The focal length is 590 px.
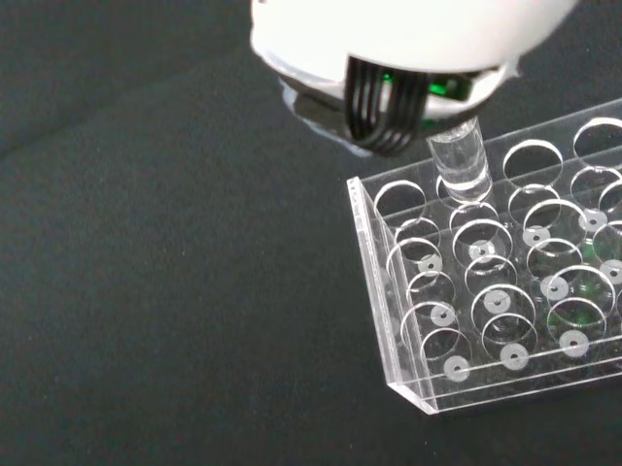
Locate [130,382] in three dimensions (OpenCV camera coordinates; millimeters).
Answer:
(-93, 76, 305)

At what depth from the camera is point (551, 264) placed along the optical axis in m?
0.254

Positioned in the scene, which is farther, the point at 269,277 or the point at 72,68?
the point at 72,68

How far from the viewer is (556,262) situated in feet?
0.834

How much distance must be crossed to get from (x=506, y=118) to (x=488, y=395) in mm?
132

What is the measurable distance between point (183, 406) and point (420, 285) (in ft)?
0.422

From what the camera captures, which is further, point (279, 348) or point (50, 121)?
point (50, 121)

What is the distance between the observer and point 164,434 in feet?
0.945

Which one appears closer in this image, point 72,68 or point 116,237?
point 116,237

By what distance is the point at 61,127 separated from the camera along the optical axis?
1.296 feet

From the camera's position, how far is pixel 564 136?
215mm

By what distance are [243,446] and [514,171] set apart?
0.583 feet

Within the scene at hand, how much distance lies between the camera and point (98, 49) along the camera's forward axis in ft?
1.353

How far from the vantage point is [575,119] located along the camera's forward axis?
0.699ft

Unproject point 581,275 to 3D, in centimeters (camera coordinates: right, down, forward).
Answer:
(11.1, 1.7, 24.9)

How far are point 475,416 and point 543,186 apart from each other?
0.344 feet

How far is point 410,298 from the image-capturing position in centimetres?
26.6
